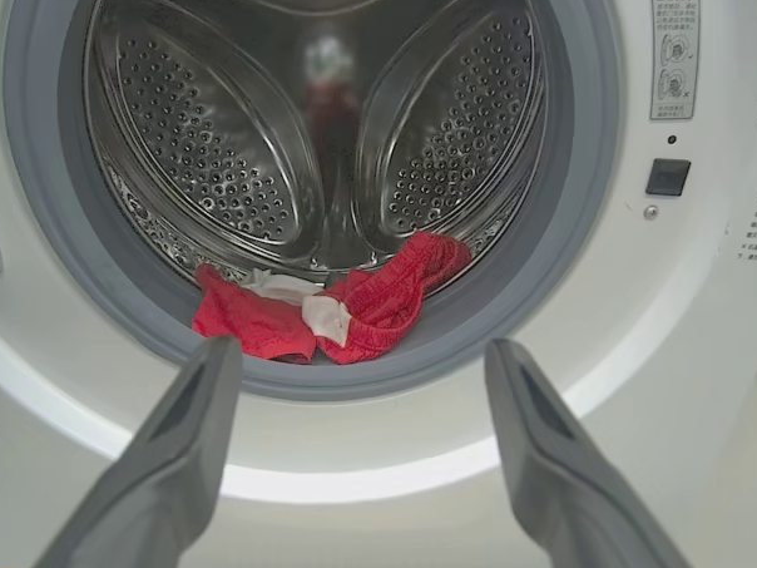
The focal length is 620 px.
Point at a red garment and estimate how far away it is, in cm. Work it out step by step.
Position in the image: (241, 315)
Edge pixels: (203, 298), (314, 351)
Apparent span = √((314 − 203)² + (351 − 298)²) = 123 px
Actual span ≈ 8.2 cm
Depth = focal length × actual span ÷ apparent span = 620 × 8.2 ÷ 123 = 41.3 cm
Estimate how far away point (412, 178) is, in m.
0.71
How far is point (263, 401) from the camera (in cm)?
42.2
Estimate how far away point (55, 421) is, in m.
0.41
